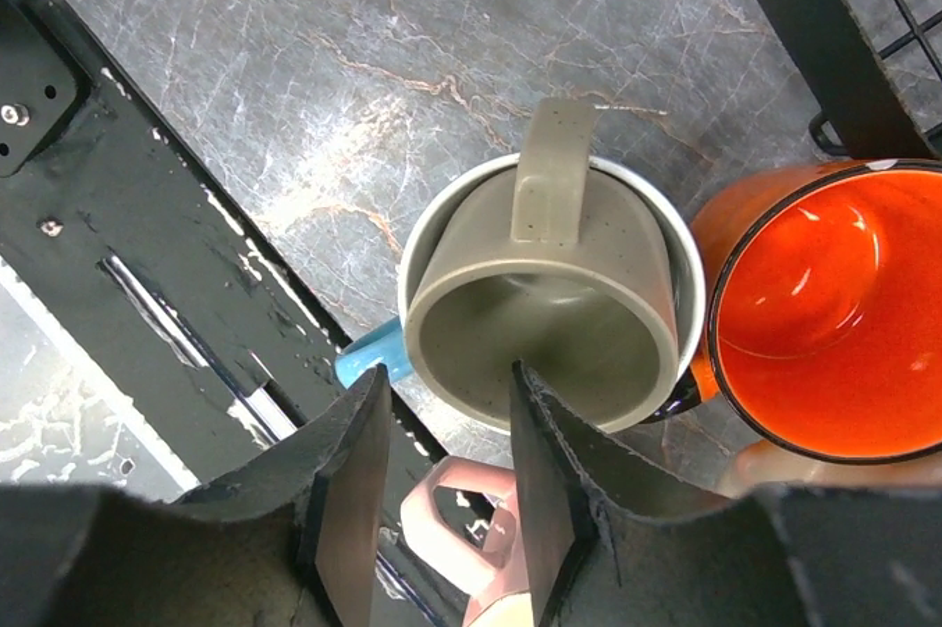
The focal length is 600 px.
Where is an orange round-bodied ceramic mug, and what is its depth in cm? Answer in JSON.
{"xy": [874, 344], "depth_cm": 21.0}
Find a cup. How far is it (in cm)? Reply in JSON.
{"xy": [568, 271], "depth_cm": 12.3}
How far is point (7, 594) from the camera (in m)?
0.03
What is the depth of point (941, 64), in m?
0.20
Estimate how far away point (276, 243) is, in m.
0.28
